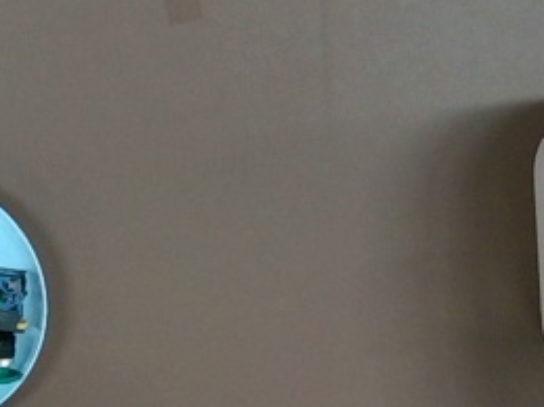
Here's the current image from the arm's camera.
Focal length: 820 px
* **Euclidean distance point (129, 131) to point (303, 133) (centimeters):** 12.0
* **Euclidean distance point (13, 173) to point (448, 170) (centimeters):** 30.3
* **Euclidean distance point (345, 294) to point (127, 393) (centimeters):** 17.3
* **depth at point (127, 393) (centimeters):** 57.6
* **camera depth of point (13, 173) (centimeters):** 55.3
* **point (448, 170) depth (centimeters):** 58.9
